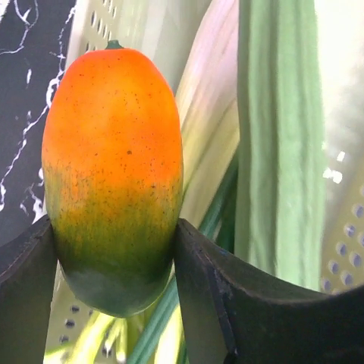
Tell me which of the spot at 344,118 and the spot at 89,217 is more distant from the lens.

the spot at 344,118

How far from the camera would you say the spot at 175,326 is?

19.7 centimetres

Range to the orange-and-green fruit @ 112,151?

10.4 centimetres

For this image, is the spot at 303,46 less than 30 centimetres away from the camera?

yep

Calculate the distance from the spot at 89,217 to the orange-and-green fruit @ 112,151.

2.5 centimetres

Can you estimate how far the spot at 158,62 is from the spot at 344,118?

13.7 centimetres

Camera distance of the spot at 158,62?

23.3 centimetres

